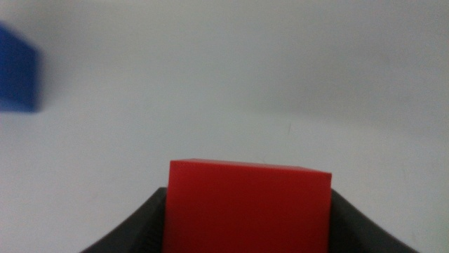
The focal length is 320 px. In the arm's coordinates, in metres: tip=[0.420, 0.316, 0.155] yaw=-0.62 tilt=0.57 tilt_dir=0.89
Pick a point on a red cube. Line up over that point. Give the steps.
Red cube: at (247, 204)
Spot straight below the gripper: (242, 210)
Gap right in the picture ≈ 0.000 m
Gap up in the picture ≈ 0.004 m
Picture right, in the arm's axes = (cos(yaw), sin(yaw)) = (cos(-0.62), sin(-0.62)) = (0.814, -0.581)
Picture up, in the arm's axes = (-sin(yaw), cos(yaw)) = (0.581, 0.814)
Move = gap right × picture right + gap up × picture up = 0.000 × (0.814, -0.581) + 0.004 × (0.581, 0.814) = (0.002, 0.003) m
New position = tip + move = (0.420, 0.316) + (0.002, 0.003) = (0.422, 0.319) m
Distance to move = √(0.002² + 0.003²) = 0.004 m
Lined up already (within 0.02 m)? 0.004 < 0.02, so yes
